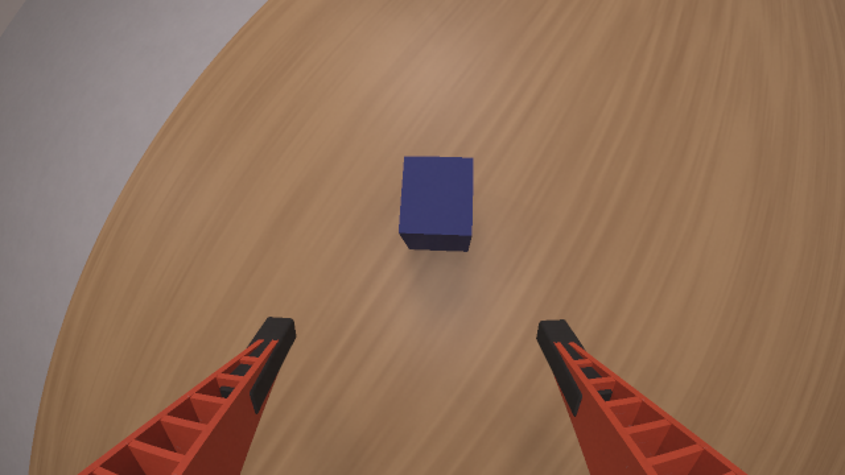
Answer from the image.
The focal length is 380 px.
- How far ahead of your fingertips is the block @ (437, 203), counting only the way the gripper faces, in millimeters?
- Estimated 28 millimeters.
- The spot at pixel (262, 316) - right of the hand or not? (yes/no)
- No
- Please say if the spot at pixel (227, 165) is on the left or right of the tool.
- I'm going with left.
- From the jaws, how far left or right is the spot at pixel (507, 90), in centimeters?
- 4.3 centimeters to the right, approximately.
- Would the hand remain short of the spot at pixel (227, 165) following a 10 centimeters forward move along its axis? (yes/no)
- No
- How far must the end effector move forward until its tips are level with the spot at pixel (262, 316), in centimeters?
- The spot at pixel (262, 316): 4.3 centimeters.
